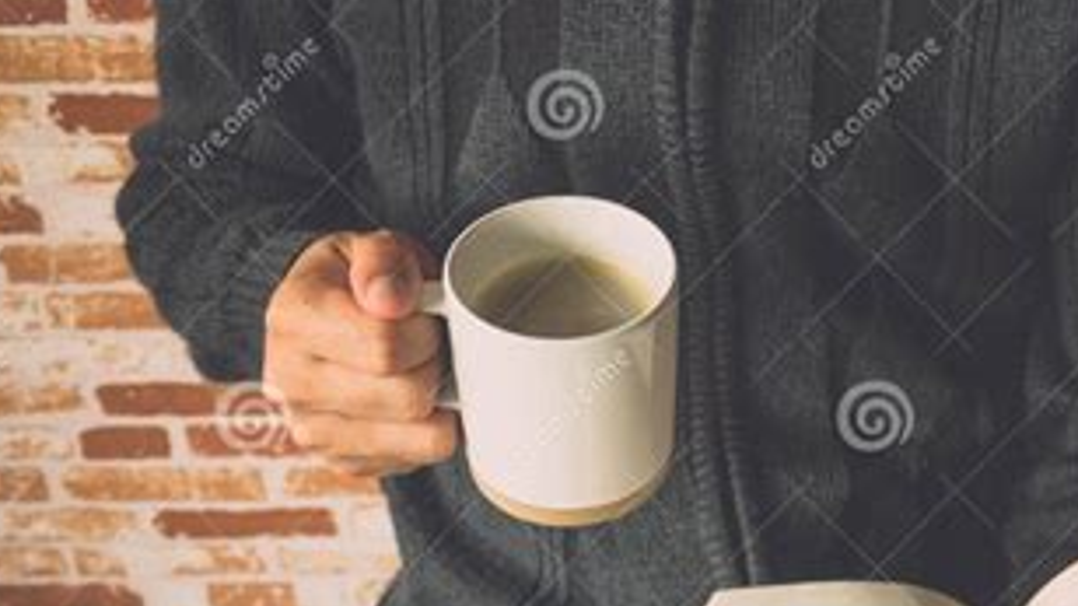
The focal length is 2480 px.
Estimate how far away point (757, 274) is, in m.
0.966
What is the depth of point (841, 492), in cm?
99.4
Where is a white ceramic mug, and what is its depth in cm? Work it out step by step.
Location: (561, 383)
Endpoints: (547, 197), (575, 523)
Apparent size = sqrt((575 - 547)**2 + (523 - 197)**2) = 327 px
Real size ~ 11.0 cm
Distance = focal length * real size / apparent size = 2480 * 11.0 / 327 = 83.4 cm
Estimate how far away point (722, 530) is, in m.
0.968
